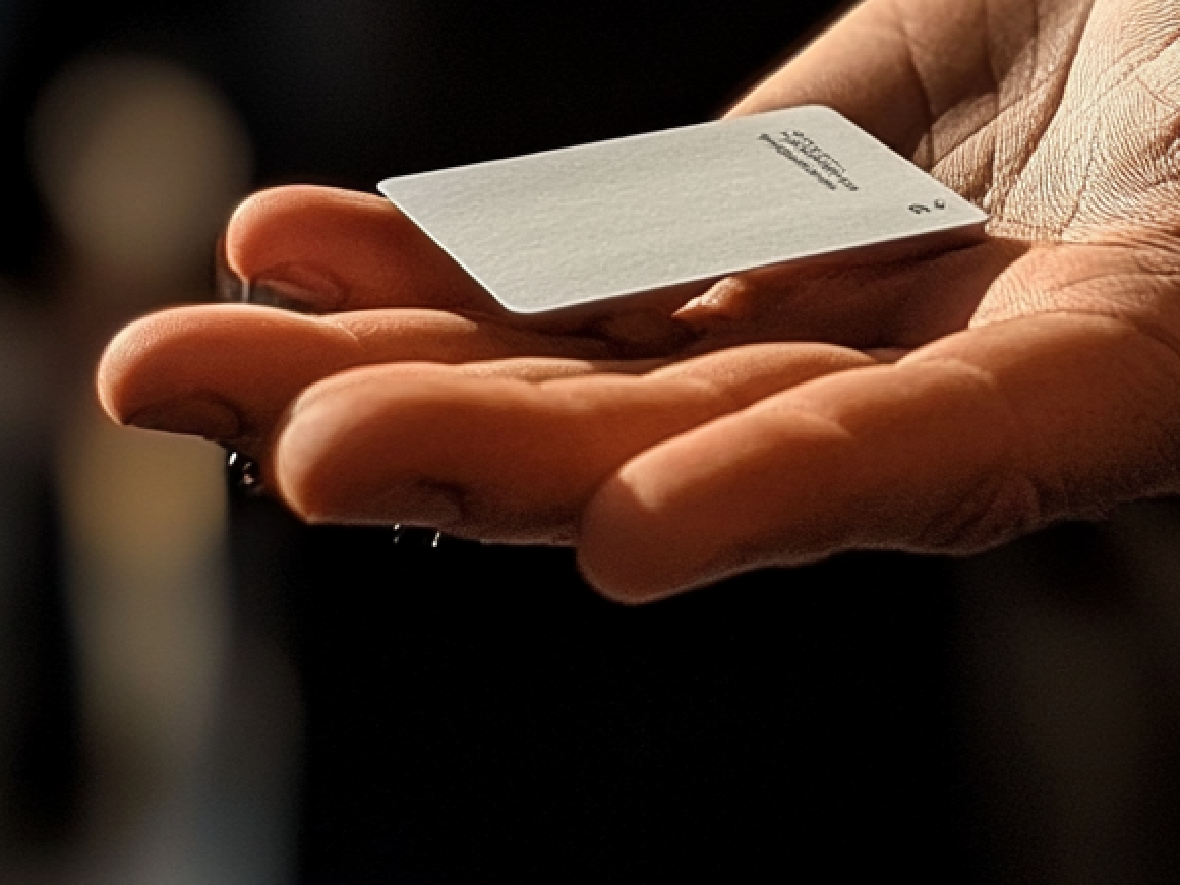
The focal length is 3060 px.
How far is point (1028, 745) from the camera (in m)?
0.583
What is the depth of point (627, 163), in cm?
48.4
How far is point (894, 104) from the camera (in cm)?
50.6
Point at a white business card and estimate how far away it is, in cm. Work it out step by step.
Position in the image: (680, 210)
Edge pixels: (401, 210), (983, 210)
Apparent size = 983 - 401 = 582 px
Physical size ≈ 8.8 cm
Distance = focal length · physical size / apparent size = 3060 · 8.8 / 582 = 46.3 cm
